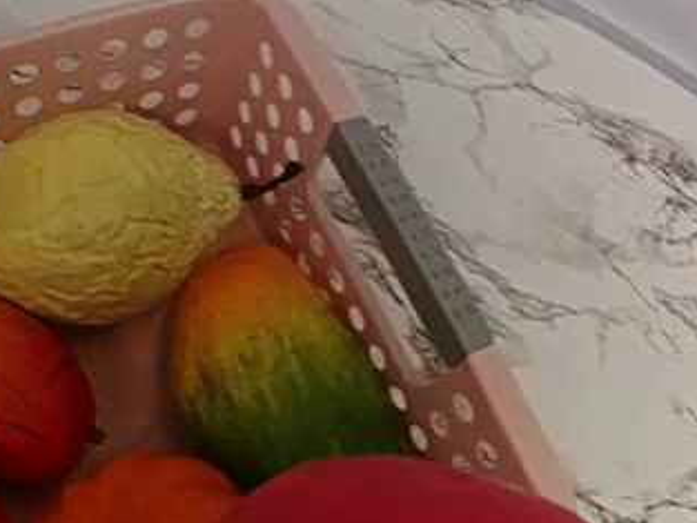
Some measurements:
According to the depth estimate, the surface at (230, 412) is 214 mm from the camera.
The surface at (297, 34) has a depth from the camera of 236 mm.
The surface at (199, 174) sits 229 mm from the camera.
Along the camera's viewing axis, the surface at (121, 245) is 211 mm out.
